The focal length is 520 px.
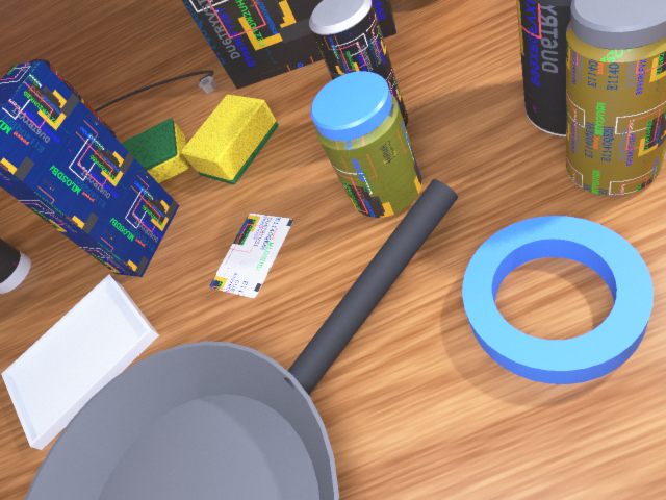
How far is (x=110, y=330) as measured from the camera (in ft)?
1.618

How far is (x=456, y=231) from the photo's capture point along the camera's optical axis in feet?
1.386

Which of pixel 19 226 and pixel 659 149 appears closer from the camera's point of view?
pixel 659 149

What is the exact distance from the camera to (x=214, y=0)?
556 millimetres

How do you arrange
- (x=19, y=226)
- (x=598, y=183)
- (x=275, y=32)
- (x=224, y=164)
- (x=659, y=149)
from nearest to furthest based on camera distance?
(x=659, y=149), (x=598, y=183), (x=224, y=164), (x=275, y=32), (x=19, y=226)

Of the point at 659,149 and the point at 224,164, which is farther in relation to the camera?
the point at 224,164

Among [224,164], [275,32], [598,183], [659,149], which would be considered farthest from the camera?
[275,32]

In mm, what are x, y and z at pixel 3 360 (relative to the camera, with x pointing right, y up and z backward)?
(-333, -112, -527)

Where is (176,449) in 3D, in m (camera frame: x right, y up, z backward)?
(-0.120, -0.152, -0.398)

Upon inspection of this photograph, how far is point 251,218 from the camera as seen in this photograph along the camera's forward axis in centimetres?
51.3

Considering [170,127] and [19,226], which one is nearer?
[170,127]

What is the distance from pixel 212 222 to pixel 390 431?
284 mm

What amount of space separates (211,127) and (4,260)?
0.884 ft

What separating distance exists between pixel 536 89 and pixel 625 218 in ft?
0.394

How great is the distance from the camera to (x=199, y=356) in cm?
39.8

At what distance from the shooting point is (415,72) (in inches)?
21.59

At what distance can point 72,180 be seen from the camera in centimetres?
44.6

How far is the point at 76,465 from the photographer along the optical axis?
39.5 centimetres

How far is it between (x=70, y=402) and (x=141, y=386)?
0.335 feet

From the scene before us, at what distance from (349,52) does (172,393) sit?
1.005ft

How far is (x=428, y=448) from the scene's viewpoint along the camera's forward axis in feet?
1.112

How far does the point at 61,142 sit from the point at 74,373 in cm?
20.8

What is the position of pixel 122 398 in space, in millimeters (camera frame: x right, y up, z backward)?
(-165, -116, -407)
